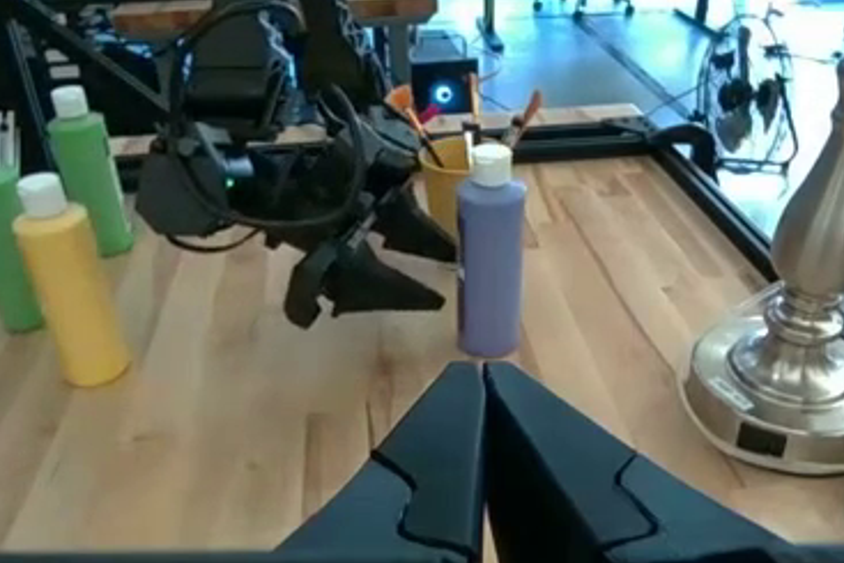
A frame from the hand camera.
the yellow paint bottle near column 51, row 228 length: 0.162 m
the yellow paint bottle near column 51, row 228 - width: 0.046 m
